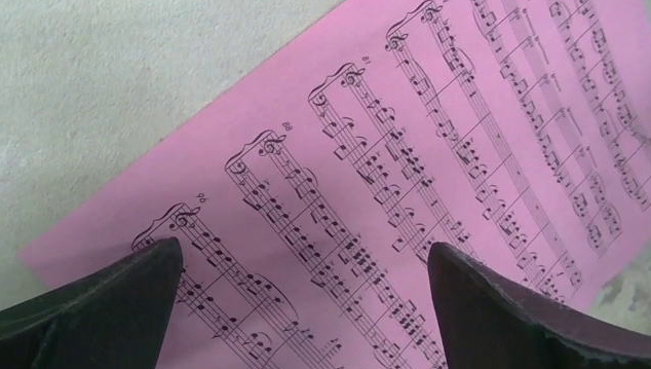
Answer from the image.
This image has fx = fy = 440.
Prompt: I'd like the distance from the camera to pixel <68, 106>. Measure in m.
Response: ~0.135 m.

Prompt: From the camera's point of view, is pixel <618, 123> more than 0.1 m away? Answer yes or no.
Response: Yes.

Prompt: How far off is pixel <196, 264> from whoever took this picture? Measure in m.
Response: ~0.157 m.

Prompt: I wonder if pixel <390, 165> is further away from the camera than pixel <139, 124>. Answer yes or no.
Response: Yes.

